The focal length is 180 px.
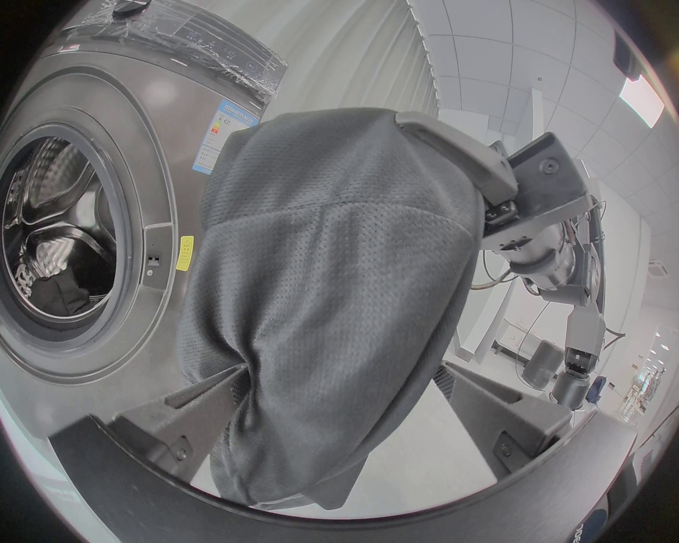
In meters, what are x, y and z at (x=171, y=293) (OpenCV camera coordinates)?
(-0.263, 0.035, 0.226)

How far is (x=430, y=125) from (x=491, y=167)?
35mm

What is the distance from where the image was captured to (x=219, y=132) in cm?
18.8

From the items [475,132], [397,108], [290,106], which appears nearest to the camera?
[290,106]

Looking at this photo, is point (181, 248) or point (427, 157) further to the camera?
point (181, 248)

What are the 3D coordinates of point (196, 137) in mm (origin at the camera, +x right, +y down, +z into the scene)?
(-188, -178, 170)

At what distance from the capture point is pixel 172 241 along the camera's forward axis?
0.674ft

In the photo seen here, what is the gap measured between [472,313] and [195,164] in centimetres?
200.4

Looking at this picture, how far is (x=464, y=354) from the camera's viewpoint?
51.19 inches

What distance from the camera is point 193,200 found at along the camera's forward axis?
0.207 metres

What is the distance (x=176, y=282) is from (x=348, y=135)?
312 millimetres

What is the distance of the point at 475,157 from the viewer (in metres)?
0.063

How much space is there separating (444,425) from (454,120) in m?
3.278

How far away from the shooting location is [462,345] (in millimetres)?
1326

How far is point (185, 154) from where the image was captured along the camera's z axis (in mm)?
171

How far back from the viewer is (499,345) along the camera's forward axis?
1692 mm

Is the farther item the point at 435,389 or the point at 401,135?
the point at 435,389

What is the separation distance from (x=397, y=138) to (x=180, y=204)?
0.278 meters

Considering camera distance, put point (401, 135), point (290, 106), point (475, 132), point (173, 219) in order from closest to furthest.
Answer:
1. point (401, 135)
2. point (173, 219)
3. point (290, 106)
4. point (475, 132)

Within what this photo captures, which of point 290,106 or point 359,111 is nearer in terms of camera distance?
point 359,111

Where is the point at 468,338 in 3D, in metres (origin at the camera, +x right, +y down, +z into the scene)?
(1.092, 0.565, 1.295)

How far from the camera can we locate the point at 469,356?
127.6cm

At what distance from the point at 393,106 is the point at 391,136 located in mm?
1611
